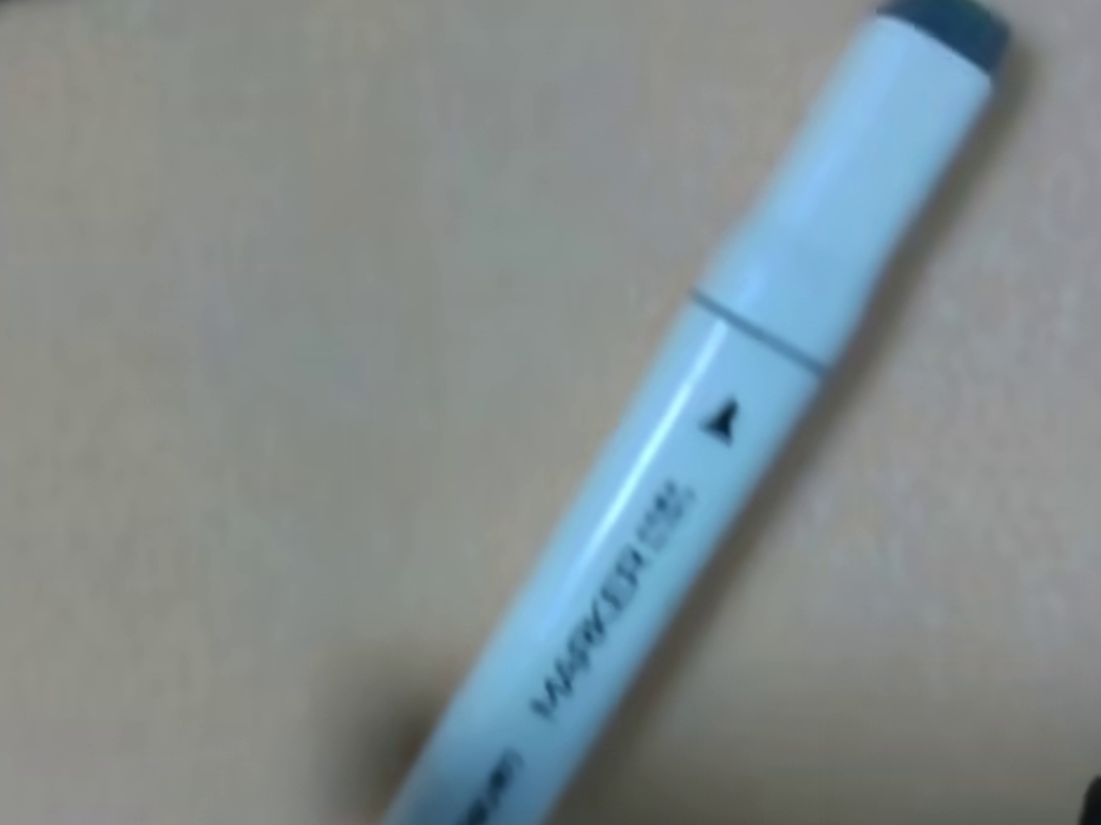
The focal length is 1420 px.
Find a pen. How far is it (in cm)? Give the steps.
Position in the image: (761, 329)
Opposite edges: (564, 521), (685, 595)
Apparent size = √((685 - 564)² + (595 - 521)²) = 142 px
Real size ≈ 1.5 cm
Distance from the camera = focal length · real size / apparent size = 1420 · 1.5 / 142 = 15.0 cm
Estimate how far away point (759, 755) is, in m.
0.173
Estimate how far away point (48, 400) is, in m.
0.165
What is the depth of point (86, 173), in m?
0.158
